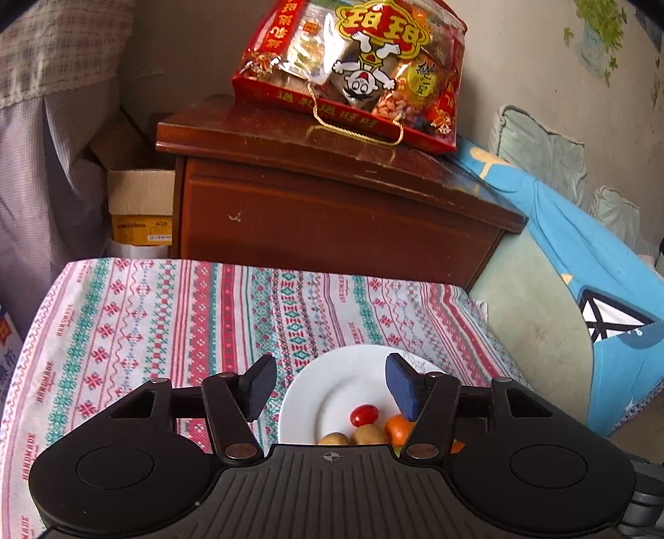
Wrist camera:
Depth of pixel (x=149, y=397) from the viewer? 8.2 cm
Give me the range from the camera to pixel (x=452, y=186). 33.8 cm
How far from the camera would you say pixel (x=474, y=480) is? 4.7 cm
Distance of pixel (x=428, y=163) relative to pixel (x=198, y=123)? 31.5 cm
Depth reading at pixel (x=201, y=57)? 48.7 cm
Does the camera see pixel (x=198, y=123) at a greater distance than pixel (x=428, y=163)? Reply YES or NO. NO
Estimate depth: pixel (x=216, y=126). 26.0 cm
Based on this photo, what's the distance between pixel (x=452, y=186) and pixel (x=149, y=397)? 36.0 cm
